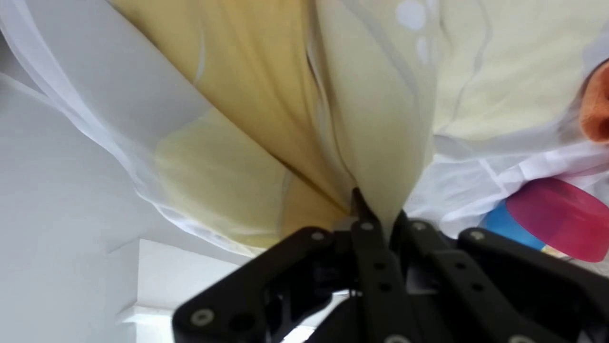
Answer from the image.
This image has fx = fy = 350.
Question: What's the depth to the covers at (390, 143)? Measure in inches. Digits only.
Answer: 6.0

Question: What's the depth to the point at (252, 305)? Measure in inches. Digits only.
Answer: 3.5

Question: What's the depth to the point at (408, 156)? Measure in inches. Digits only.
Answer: 6.0

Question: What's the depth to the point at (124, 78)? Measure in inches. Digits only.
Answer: 6.6

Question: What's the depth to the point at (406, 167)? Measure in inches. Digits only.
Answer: 6.0

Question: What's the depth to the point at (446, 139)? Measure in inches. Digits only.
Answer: 10.8

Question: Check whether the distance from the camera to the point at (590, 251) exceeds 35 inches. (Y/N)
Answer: N.

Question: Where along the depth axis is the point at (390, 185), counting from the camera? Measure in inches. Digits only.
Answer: 6.0

